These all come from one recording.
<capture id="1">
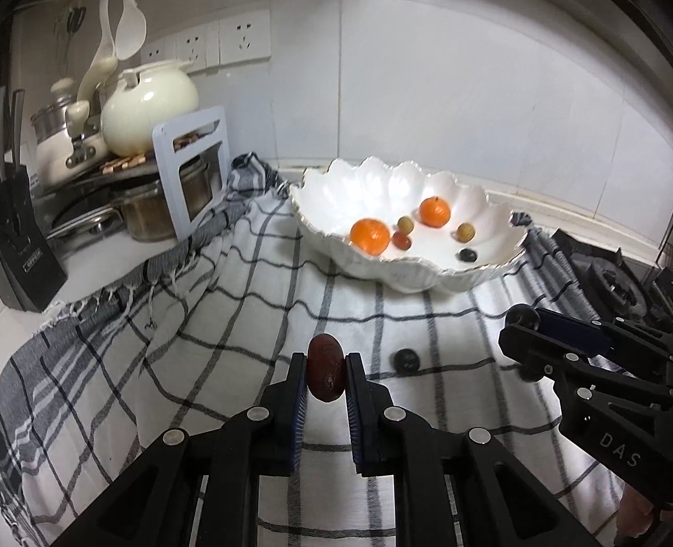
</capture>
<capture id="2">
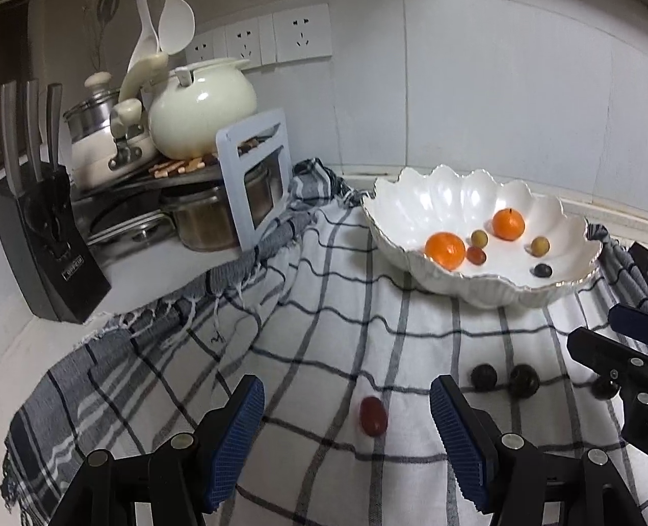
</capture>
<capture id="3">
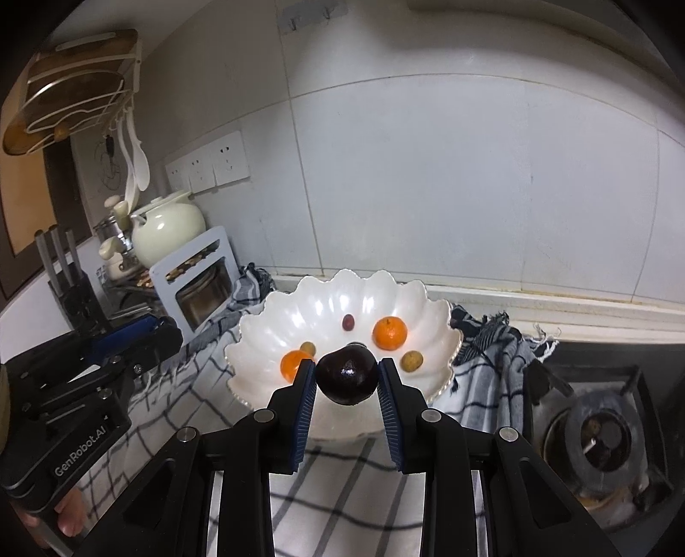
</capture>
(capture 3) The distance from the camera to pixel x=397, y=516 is 17.2cm.
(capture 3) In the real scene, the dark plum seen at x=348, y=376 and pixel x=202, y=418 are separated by 29.4cm, point to point.
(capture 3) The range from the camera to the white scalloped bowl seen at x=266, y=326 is 36.8cm.
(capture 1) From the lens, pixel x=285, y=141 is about 42.9cm away.
